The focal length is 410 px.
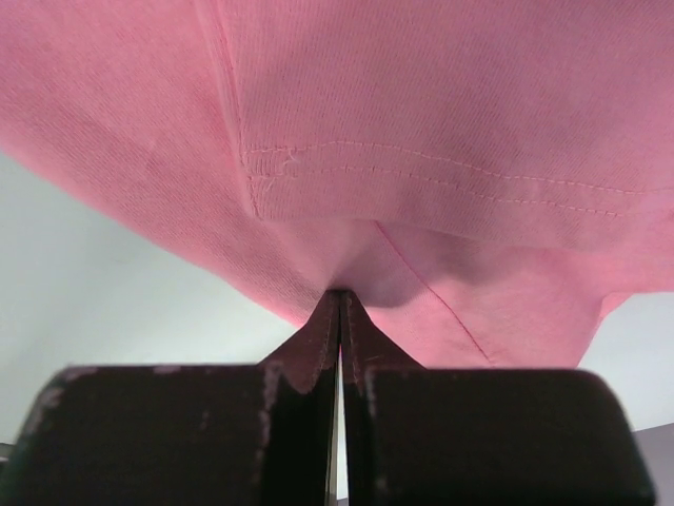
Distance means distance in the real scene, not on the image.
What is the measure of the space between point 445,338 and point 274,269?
0.079 metres

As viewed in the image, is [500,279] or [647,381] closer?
[500,279]

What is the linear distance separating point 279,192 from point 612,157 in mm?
95

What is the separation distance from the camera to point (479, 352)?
0.168 meters

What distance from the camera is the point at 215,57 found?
0.305 feet

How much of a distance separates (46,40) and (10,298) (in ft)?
0.413

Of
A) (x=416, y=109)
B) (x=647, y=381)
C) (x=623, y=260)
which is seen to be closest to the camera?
(x=416, y=109)

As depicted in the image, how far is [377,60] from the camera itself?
93 millimetres

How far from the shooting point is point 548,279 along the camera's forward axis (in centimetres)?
13.5

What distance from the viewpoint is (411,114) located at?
0.103 metres

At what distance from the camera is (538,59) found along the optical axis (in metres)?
0.091

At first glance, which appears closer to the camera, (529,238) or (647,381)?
(529,238)

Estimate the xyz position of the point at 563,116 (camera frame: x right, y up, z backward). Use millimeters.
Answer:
(61, 38, -100)

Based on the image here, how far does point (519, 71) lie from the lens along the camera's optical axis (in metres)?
0.093

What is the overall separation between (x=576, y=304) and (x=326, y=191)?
10.3 cm

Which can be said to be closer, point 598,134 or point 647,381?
point 598,134

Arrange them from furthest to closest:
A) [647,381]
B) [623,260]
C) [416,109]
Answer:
1. [647,381]
2. [623,260]
3. [416,109]

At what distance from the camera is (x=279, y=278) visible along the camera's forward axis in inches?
5.60

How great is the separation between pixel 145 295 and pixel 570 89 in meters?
0.169

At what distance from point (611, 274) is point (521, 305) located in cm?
3.3

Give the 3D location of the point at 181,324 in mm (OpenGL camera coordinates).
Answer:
(-71, -30, -184)

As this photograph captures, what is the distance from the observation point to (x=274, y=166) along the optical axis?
113 mm

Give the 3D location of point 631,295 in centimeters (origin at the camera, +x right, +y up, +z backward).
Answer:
(11.2, -1.3, -14.2)
